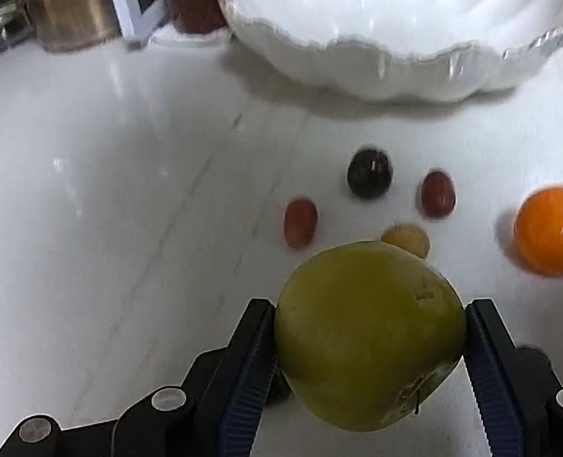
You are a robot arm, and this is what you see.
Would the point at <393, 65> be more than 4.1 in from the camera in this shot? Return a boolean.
true
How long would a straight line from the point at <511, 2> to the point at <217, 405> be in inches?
Somewhere around 16.4 in.
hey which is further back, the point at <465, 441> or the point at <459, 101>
The point at <459, 101> sits farther back.
